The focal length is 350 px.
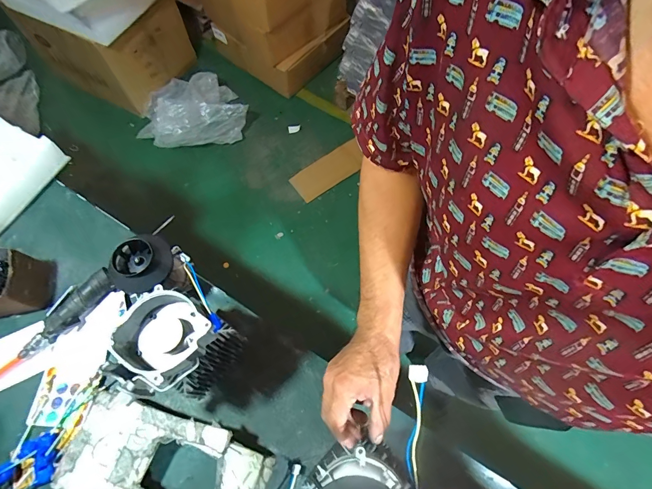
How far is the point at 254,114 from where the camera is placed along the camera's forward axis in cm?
178.9

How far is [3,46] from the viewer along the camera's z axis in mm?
1572

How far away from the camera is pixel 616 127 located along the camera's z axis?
14.9 cm

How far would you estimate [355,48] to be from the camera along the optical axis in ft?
5.112

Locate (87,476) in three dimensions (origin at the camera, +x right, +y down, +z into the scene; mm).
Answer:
(-362, 353, 537)

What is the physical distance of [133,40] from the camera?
150.7 centimetres

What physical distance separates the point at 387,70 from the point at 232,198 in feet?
4.491

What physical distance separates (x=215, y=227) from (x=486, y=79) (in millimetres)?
1404

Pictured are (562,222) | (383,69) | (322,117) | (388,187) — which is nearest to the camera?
(562,222)

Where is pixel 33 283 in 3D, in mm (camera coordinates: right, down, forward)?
(-551, 73, 666)

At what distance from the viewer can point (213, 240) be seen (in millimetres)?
1466

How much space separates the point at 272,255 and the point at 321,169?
1.727 feet

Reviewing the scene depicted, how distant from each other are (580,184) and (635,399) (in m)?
0.169

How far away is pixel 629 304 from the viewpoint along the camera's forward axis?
202 millimetres

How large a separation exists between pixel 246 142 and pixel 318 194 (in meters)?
0.440

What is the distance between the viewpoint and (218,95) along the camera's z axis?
1.857 m

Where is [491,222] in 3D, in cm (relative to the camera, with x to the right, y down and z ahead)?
(11.5, -1.5, 24.6)

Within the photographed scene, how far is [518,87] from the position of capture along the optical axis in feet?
0.659

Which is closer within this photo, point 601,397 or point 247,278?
point 601,397

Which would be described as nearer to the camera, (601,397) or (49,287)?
(601,397)

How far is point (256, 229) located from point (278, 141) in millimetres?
509

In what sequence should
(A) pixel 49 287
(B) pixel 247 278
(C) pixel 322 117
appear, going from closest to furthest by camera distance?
(A) pixel 49 287 → (B) pixel 247 278 → (C) pixel 322 117

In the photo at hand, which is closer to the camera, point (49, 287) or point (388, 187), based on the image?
point (388, 187)
